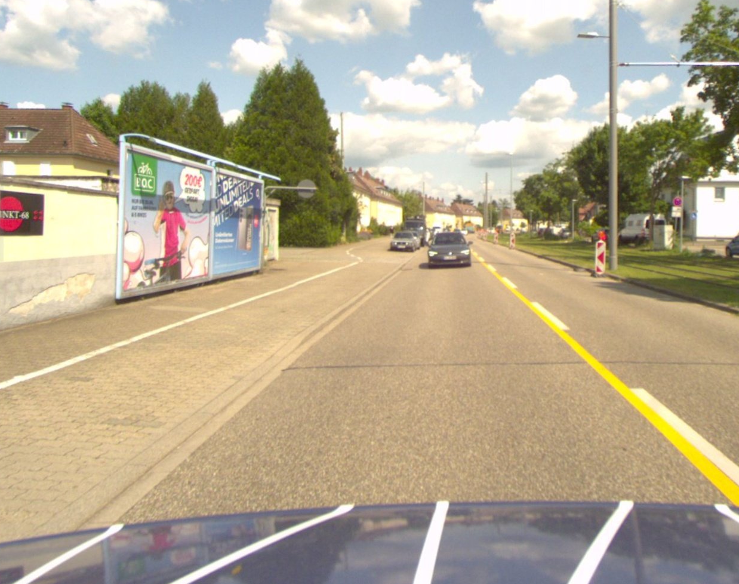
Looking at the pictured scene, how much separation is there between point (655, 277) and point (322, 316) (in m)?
12.1

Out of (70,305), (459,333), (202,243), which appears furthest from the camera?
(202,243)

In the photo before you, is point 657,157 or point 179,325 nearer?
point 179,325

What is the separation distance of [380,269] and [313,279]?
17.2 ft

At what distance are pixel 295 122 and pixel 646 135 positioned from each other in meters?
24.8

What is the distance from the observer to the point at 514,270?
67.1ft

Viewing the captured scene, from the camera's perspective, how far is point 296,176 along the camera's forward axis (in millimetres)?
37414

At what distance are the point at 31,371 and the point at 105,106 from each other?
5426 cm

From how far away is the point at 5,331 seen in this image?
8.26 metres

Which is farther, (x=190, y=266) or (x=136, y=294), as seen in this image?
(x=190, y=266)

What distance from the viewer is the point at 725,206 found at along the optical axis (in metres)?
51.9

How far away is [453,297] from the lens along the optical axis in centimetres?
1330

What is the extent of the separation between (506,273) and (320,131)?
2424cm

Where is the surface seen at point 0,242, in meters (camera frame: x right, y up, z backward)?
(-4.81, 0.72, -7.99)

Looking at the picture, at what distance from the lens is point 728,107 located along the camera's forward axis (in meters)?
23.4

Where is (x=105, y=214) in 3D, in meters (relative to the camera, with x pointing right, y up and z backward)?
(-4.49, 1.40, -10.15)

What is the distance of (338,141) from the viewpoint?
1616 inches

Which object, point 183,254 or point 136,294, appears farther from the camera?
point 183,254

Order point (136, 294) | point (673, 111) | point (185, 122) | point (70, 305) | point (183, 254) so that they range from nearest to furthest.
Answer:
point (70, 305), point (136, 294), point (183, 254), point (673, 111), point (185, 122)

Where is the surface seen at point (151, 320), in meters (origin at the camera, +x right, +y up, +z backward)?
(-3.59, -0.42, -10.00)

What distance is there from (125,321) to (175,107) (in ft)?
168

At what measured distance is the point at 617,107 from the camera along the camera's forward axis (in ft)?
58.6

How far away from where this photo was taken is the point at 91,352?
7632 mm
